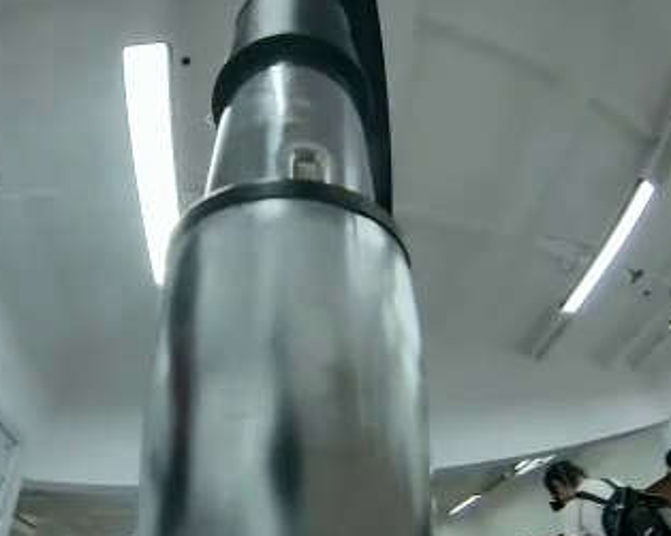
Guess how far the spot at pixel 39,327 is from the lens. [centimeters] Around 179.3 centimeters.
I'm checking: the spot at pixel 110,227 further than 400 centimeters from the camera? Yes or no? No.
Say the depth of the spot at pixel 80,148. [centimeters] Maybe 172.8 centimeters.
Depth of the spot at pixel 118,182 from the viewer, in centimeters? Looks like 190.6 centimeters.
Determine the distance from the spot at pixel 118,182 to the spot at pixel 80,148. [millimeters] It comes to 342 millimeters.
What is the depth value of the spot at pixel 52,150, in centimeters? Around 166.0 centimeters.
